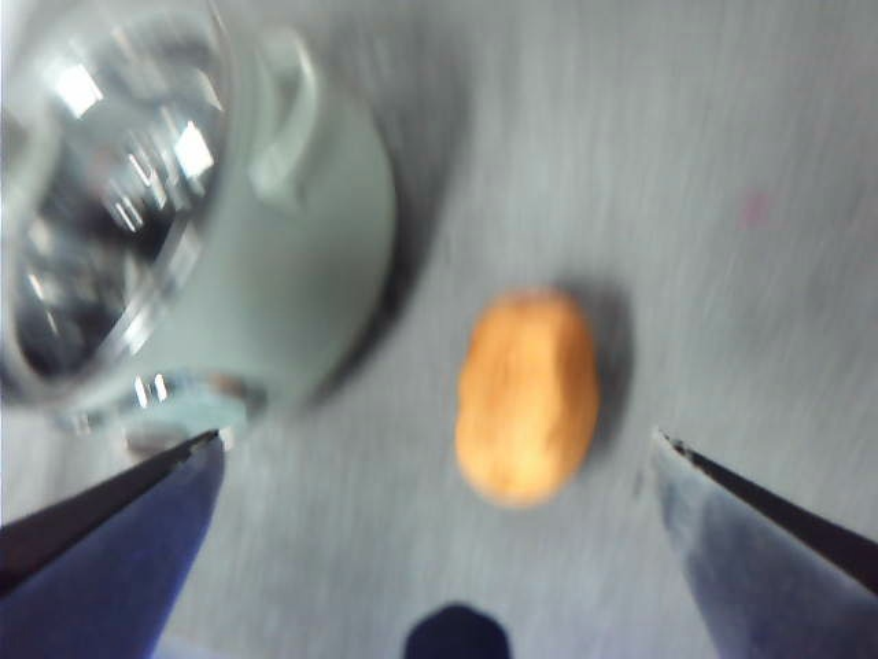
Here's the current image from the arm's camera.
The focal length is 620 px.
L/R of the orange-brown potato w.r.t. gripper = Right.
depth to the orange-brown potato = 26.0 centimetres.
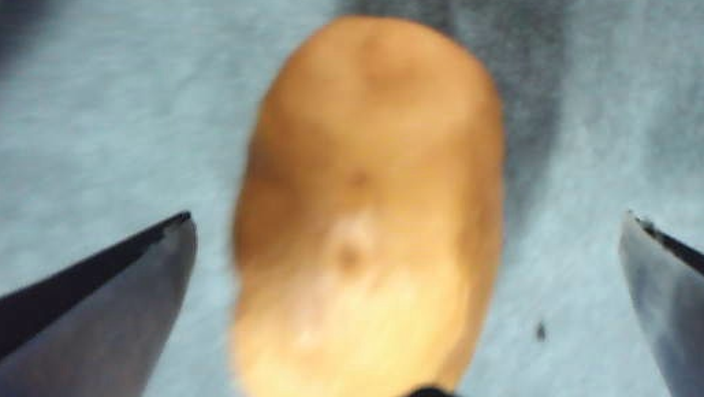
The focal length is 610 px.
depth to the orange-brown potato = 11.2 centimetres.
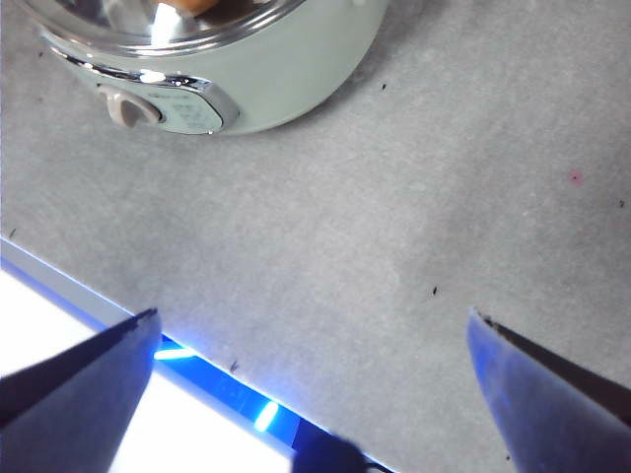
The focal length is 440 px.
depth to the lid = 23.6 centimetres.
